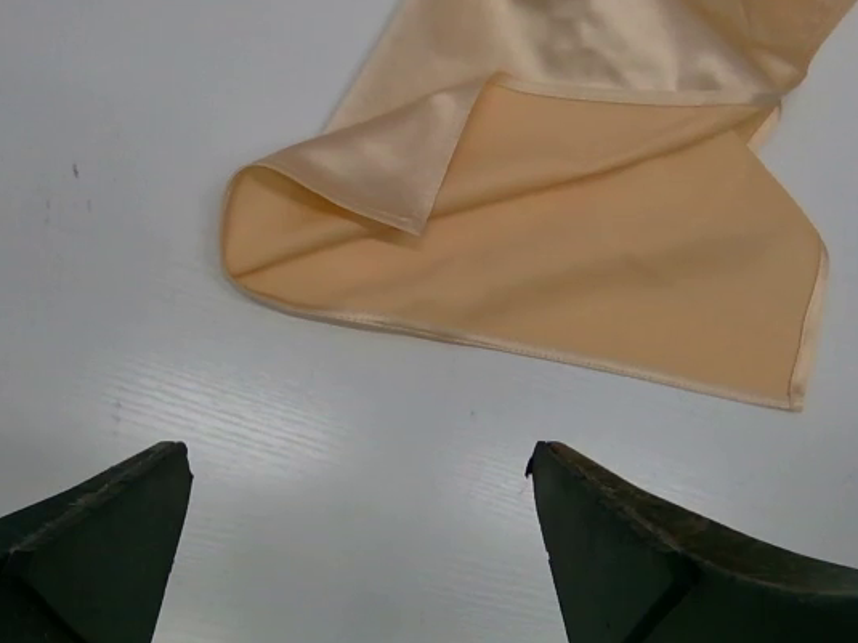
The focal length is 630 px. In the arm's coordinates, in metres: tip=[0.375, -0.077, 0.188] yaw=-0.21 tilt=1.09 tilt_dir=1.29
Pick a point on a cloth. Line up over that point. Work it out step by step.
Cloth: at (534, 180)
Going straight down, the gripper lands at: (332, 485)
Error right in the image ≈ 0.112 m
Error up in the image ≈ 0.168 m
Image right, in the arm's axes = (cos(yaw), sin(yaw)) = (cos(-0.21), sin(-0.21)) = (0.978, -0.208)
Image up, in the arm's axes = (-sin(yaw), cos(yaw)) = (0.208, 0.978)
Move = error right × image right + error up × image up = 0.112 × (0.978, -0.208) + 0.168 × (0.208, 0.978) = (0.144, 0.141) m
Goal = tip + move = (0.375, -0.077) + (0.144, 0.141) = (0.519, 0.064) m
Distance to move = √(0.144² + 0.141²) = 0.202 m
Lined up already (within 0.02 m)? 0.202 ≥ 0.02, so no
